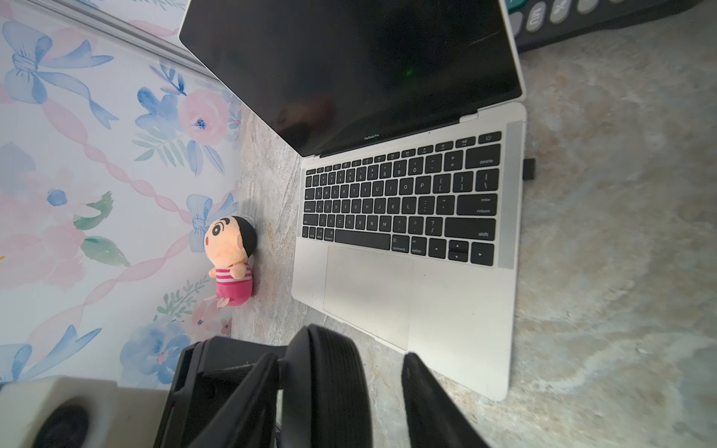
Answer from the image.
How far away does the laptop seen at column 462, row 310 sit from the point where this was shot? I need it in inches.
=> 8.6 in
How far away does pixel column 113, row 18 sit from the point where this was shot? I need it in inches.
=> 21.6 in
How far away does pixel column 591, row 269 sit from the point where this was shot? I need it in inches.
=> 6.5 in
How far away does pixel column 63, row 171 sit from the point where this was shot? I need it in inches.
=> 20.1 in
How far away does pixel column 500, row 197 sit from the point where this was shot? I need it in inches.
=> 8.1 in
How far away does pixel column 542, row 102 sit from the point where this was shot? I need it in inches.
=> 7.6 in
